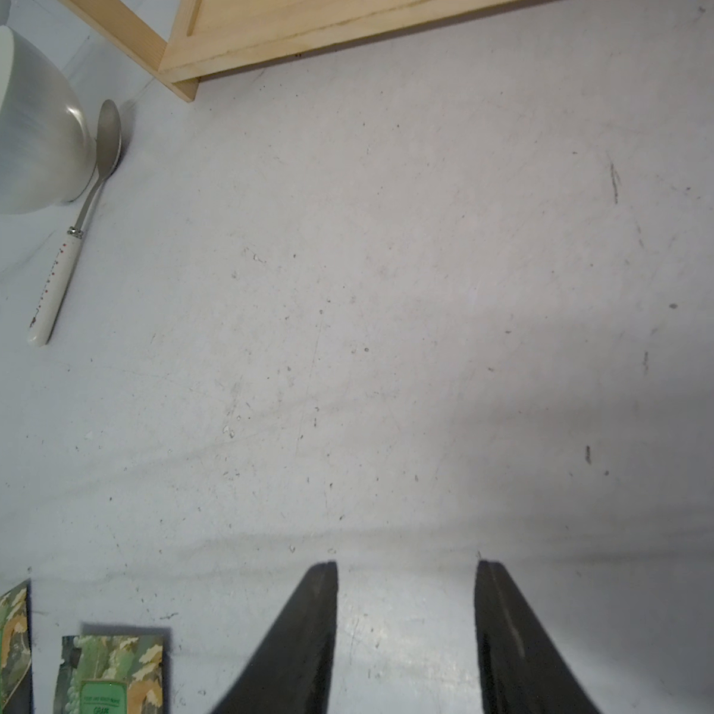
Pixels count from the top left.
What's the end-effector-frame vertical offset between the gripper's line and the spoon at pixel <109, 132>? Measure in cm. Roughly is fine.
Answer:
up 10
How long is a straight line from the fingertips to the dark square green-labelled sachet at pixel <109, 680>? Measure in cm. Roughly is fine.
Answer:
20
Find the distance between the spoon and the camera. Measure in cm. Roughly is fine.
Answer:
30
